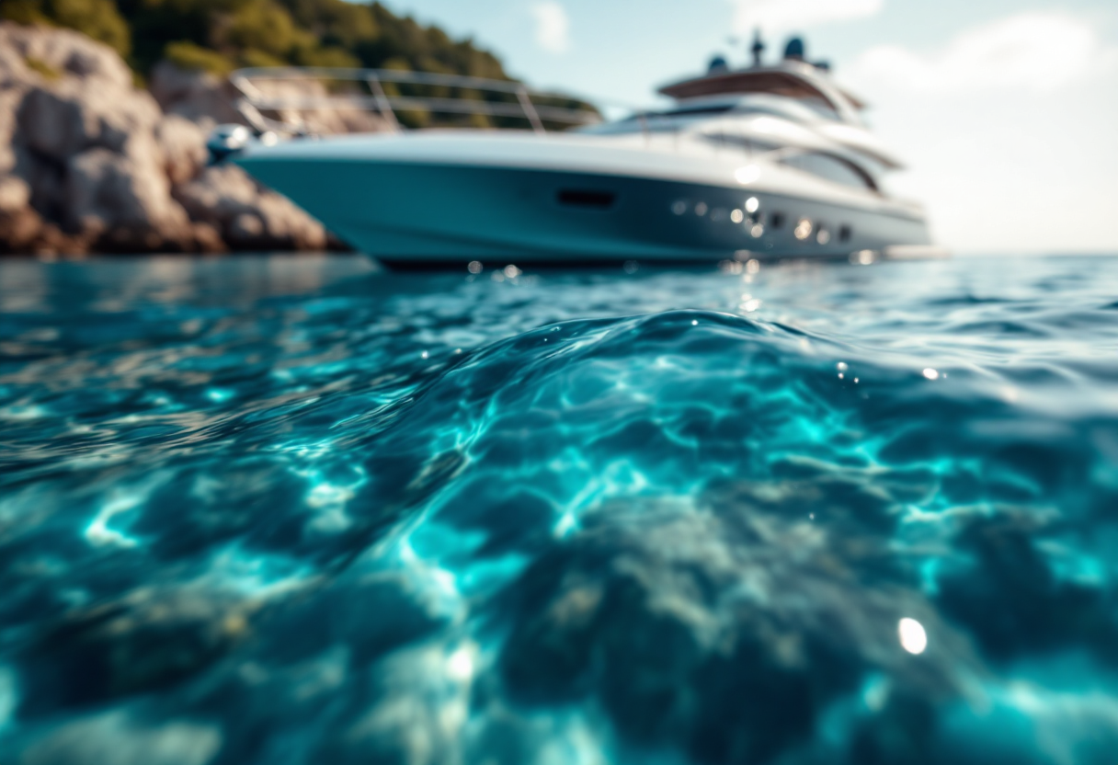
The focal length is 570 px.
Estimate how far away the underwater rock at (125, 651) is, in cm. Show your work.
Opposite edges: (23, 661), (255, 608)
True size ~ 37.3 cm
Size in the image = sqrt((255 - 23)**2 + (661 - 608)**2) = 238 px
Distance = focal length * true size / size in the image = 570 * 37.3 / 238 = 89.3 cm
